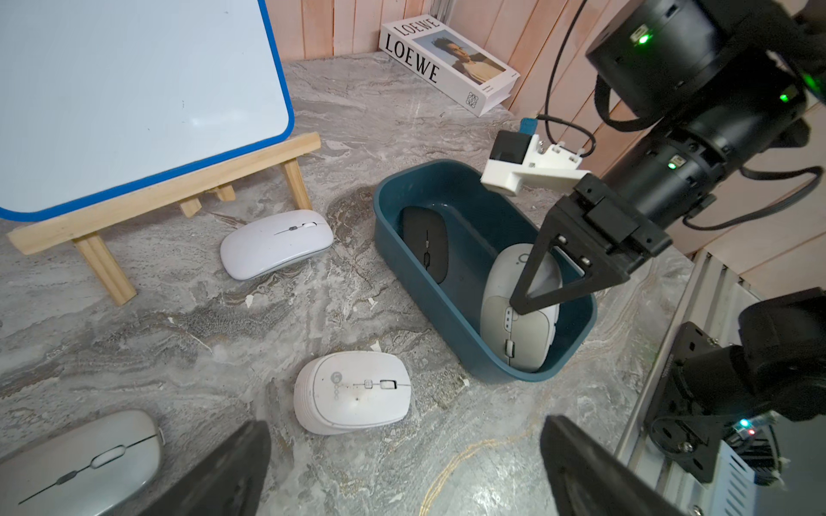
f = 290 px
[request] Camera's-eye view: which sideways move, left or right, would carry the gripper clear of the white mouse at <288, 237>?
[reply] right
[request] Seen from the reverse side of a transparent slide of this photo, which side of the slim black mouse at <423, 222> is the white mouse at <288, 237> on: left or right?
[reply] right
